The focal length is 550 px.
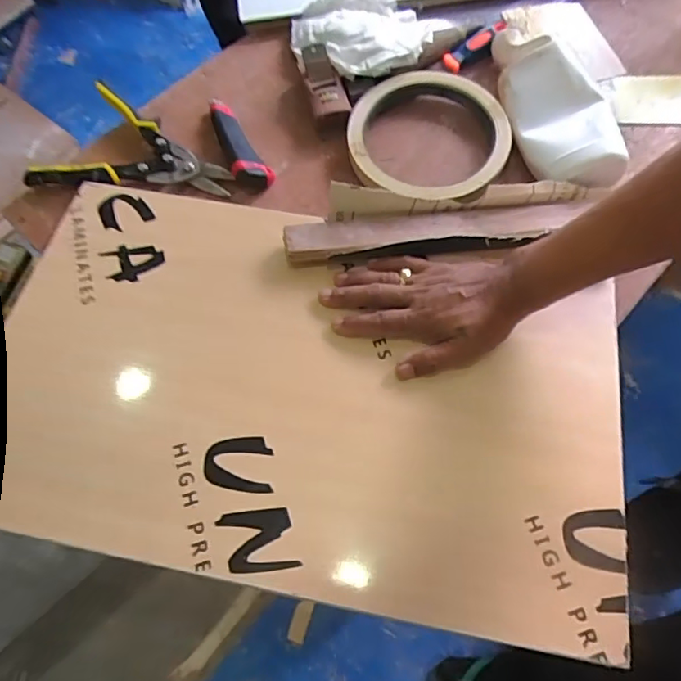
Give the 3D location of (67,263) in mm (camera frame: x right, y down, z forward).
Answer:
(-281, -79, 562)

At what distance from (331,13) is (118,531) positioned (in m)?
0.666

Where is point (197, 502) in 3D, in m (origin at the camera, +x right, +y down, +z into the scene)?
(-0.117, 0.133, 0.445)

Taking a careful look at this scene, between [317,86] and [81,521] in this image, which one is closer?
[81,521]

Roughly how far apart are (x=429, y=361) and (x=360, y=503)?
0.138 metres

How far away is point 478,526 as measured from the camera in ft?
1.415

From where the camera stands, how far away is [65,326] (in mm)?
529

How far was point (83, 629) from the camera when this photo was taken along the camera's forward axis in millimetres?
1140

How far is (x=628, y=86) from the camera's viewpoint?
68.3 cm

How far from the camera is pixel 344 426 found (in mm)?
476

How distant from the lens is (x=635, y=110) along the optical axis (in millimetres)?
668

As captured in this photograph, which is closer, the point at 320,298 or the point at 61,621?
the point at 320,298

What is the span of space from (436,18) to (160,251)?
0.494 m

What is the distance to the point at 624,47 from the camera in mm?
708

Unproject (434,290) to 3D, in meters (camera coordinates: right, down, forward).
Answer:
(0.087, -0.046, 0.504)

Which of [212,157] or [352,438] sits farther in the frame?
[212,157]

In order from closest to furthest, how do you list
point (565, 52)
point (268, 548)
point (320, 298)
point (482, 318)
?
point (268, 548) < point (482, 318) < point (320, 298) < point (565, 52)

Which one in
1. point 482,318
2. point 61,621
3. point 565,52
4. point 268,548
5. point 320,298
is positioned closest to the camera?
point 268,548

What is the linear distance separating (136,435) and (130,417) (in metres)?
0.019

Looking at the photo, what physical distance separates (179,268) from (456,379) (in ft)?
0.985

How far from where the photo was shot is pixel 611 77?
2.253 ft

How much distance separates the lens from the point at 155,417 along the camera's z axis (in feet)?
1.596

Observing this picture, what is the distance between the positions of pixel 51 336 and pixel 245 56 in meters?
0.460
